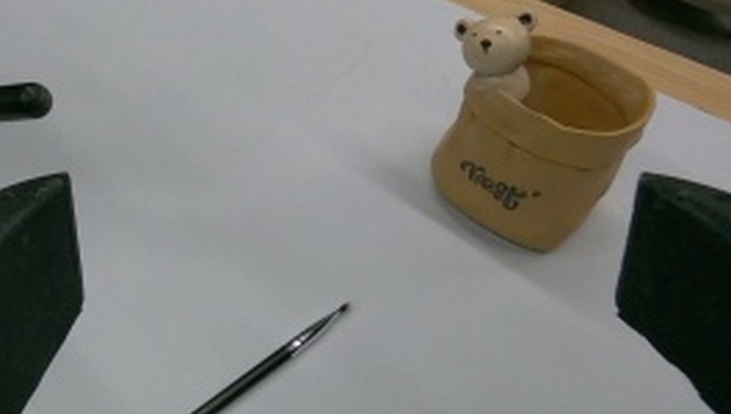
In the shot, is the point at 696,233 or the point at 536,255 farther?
the point at 536,255

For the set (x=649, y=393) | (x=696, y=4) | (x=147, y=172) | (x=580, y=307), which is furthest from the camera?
(x=696, y=4)

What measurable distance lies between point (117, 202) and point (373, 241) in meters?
0.131

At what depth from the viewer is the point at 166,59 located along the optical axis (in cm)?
38.1

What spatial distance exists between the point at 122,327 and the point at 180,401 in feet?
0.142

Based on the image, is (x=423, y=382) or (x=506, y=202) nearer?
(x=423, y=382)

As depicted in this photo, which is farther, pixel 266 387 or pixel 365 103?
pixel 365 103

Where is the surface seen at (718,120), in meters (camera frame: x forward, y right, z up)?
(0.398, 0.219, 0.055)

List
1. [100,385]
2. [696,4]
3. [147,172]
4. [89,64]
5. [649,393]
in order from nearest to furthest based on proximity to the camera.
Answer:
[100,385] → [649,393] → [147,172] → [89,64] → [696,4]

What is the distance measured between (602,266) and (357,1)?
10.65 inches

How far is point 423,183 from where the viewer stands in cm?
32.8

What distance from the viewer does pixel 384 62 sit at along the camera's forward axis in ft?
1.326

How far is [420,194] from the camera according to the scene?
0.322m

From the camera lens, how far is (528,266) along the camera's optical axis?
11.74 inches

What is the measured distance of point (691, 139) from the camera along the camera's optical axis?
380mm

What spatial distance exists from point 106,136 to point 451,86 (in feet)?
0.708

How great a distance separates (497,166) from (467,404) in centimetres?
10.2

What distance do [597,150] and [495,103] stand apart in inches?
1.76

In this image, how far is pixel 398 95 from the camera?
380 mm

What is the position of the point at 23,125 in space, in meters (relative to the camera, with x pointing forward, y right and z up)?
(0.324, -0.198, 0.046)

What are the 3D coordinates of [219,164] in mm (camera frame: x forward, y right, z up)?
(320, -80, 23)

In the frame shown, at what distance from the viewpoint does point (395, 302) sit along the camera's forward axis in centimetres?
27.5

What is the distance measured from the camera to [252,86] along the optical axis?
37.0 centimetres
